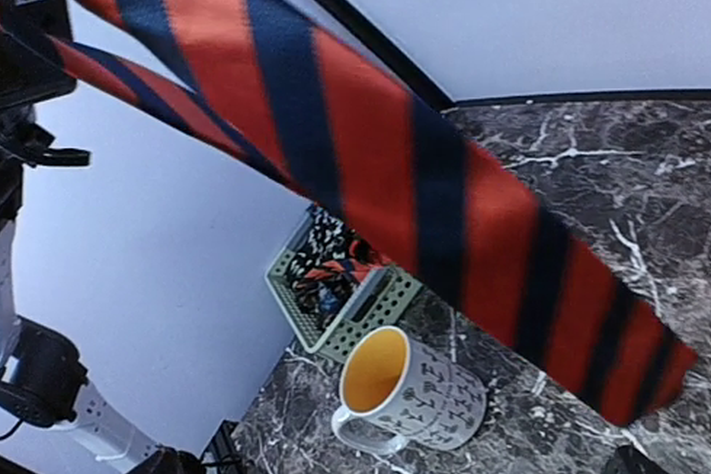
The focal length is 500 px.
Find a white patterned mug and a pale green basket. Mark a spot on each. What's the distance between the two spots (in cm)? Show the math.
White patterned mug: at (386, 367), depth ≈ 46.0 cm
Pale green basket: at (380, 301), depth ≈ 61.7 cm
Offset across the image ≈ 4.2 cm
Depth offset = 61.7 − 46.0 = 15.7 cm
Total distance = √(offset across the image² + depth offset²) = √(4.2² + 15.7²) = 16.3 cm
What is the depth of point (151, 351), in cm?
75.5
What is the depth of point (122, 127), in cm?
68.2
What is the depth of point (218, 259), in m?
0.795
